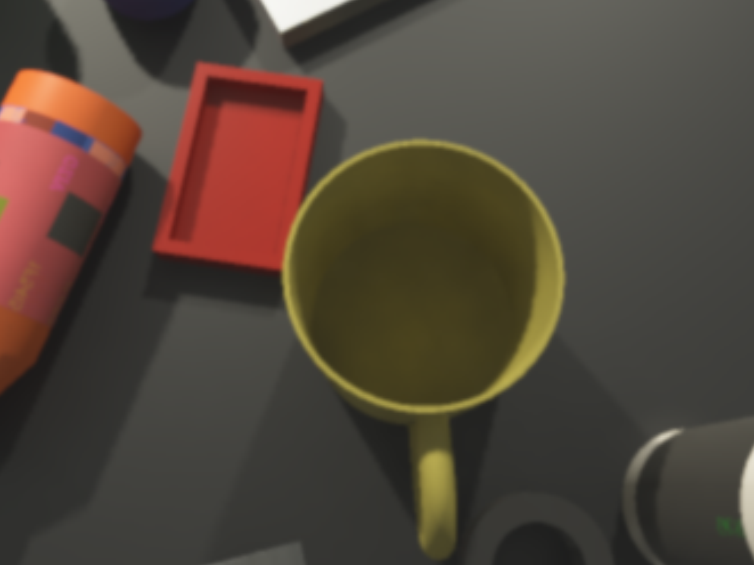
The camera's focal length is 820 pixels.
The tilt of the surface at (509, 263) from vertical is 2°.
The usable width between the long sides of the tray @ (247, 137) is 4 cm.
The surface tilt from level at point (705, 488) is 90°.
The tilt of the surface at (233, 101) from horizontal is 1°.
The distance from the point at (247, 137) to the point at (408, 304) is 10 cm.
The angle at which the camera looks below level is 76°.
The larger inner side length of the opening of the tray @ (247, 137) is 7 cm.
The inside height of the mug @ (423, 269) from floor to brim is 8 cm.
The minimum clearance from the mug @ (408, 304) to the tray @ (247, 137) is 1 cm.
